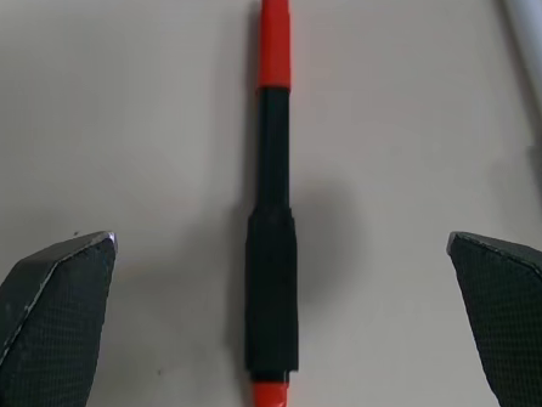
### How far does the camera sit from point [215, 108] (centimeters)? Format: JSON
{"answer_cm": 14.5}

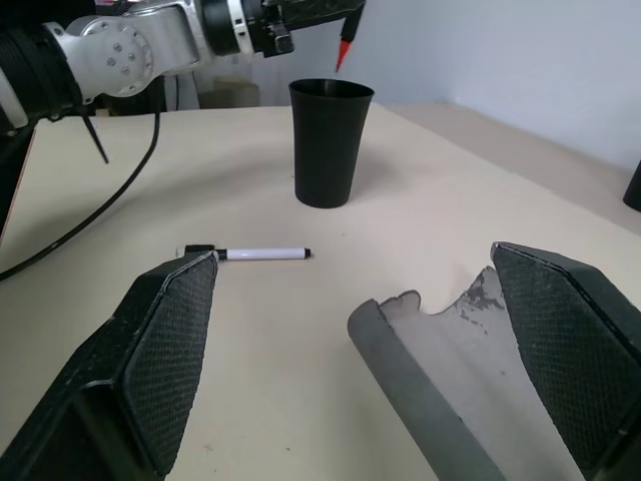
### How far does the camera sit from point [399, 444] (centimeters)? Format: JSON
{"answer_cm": 20.7}

